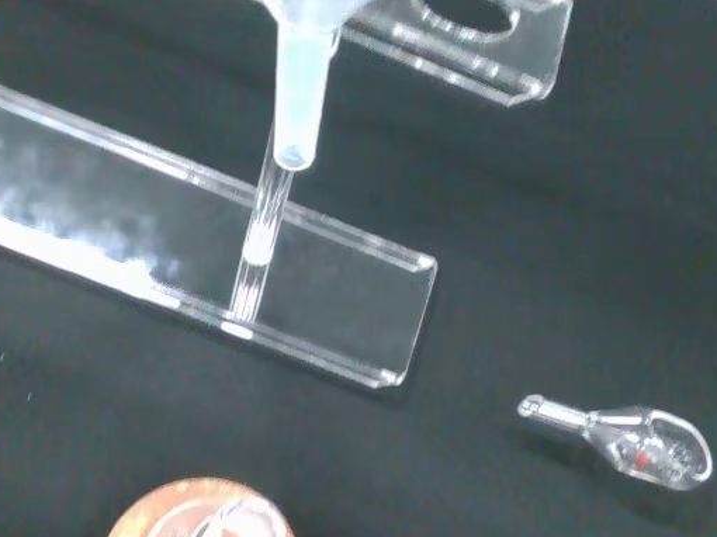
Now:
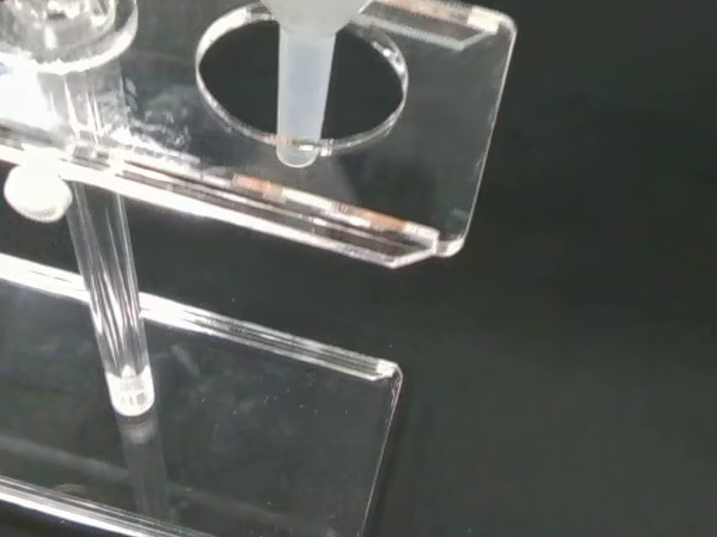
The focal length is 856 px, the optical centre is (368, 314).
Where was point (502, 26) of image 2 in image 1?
out of view
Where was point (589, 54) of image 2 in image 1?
[567, 87]
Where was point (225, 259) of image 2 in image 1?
[311, 181]
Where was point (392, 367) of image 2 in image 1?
[430, 260]
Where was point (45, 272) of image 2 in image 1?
[187, 170]
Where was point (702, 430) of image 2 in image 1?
[636, 331]
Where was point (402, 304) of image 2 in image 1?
[435, 227]
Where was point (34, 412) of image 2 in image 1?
[185, 255]
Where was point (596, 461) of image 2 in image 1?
[565, 339]
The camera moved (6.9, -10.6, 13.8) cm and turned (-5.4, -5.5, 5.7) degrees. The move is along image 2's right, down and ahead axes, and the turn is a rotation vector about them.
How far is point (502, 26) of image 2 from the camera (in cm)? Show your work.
In image 1: out of view, so can't triangulate
Estimated depth ≈ 20.3 cm
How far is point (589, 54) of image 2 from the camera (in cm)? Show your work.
In image 1: (567, 87)
Lens distortion: small
Corrected for the turn = (567, 87) rotated by (5.4, 5.5, -5.7) degrees = (634, -33)
Disparity in y = -33 − 54 = -87 px
Pixels from centre = -33 − 314 = -347 px
Depth = (focal length × move down − pixels from centre × move ahead) / disparity = (856 × (-10.6) − (-347) × 13.8) / (-87) = (-9073.6 − (-4788.6)) / (-87) = -4285 / (-87) = 49.3 cm
